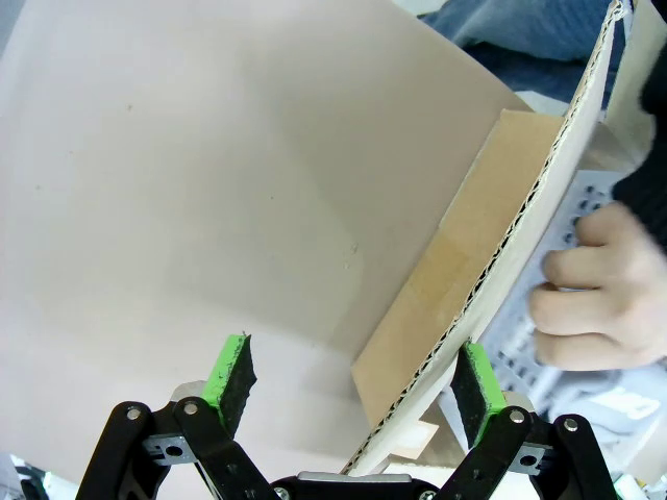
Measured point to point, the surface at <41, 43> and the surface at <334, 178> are 246 mm apart.
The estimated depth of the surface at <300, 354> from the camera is 312 mm.
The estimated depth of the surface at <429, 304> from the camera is 263 mm.
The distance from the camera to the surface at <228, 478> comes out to 69 mm.
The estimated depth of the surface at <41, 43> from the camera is 179 mm.
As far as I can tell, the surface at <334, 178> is 261 mm from the camera.
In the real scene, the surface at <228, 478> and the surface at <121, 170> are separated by 230 mm, point to point.
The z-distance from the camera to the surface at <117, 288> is 260 mm.
